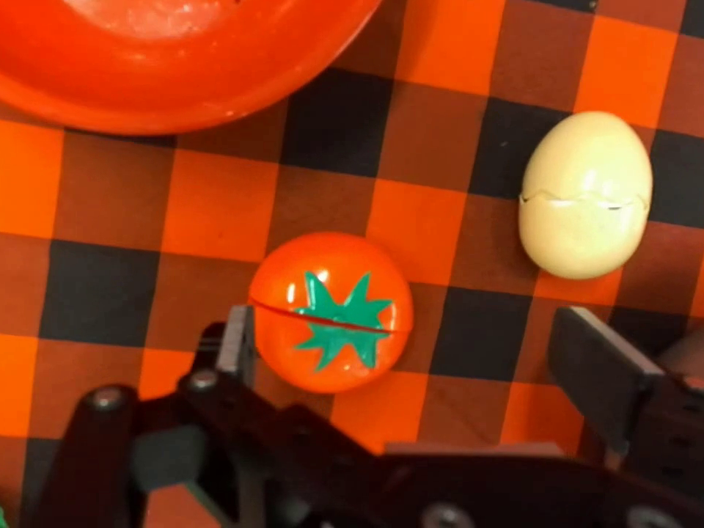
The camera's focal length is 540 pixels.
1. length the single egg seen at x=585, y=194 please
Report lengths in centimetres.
6.3 cm
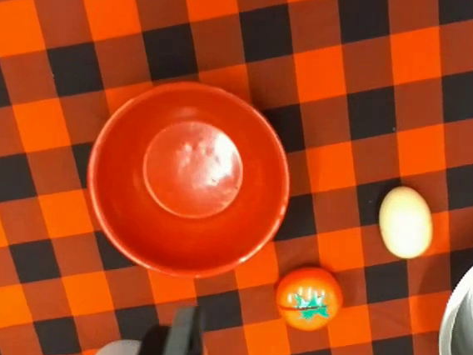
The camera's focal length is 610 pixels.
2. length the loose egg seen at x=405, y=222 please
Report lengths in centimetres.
6.4 cm
